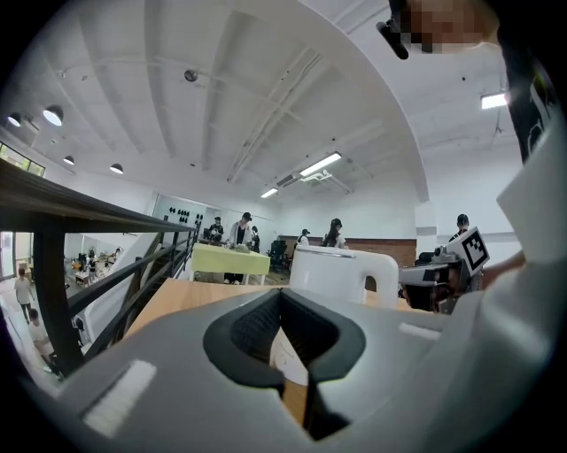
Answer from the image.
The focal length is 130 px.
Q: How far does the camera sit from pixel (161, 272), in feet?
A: 3.0
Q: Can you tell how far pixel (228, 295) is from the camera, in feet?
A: 1.8
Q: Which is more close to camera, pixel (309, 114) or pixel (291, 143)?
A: pixel (309, 114)
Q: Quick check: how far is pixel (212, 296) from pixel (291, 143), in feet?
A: 12.3
